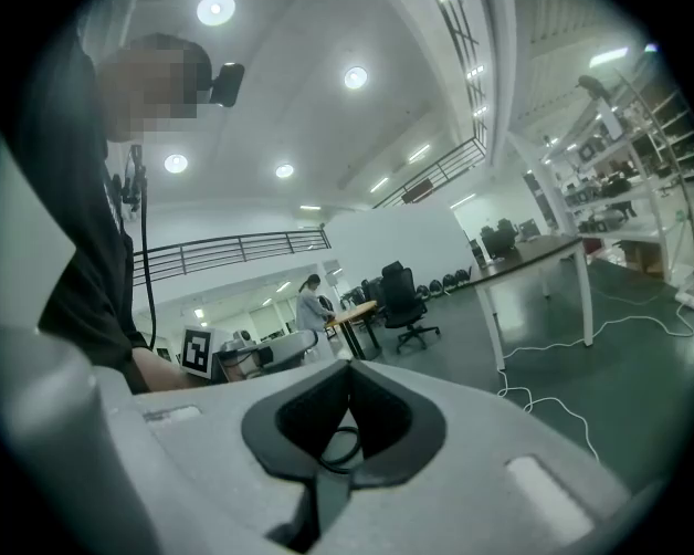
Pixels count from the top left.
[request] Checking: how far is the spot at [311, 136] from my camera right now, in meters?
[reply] About 3.491 m.
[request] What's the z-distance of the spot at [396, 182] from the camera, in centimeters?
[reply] Somewhere near 542.7 cm.
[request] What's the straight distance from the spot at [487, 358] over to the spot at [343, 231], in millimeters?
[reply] roughly 4675 mm
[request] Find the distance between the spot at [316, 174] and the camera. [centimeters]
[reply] Roughly 472.6 cm from the viewpoint.
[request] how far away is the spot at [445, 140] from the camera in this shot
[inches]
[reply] Estimated at 160.5 in.
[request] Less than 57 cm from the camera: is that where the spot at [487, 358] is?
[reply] no
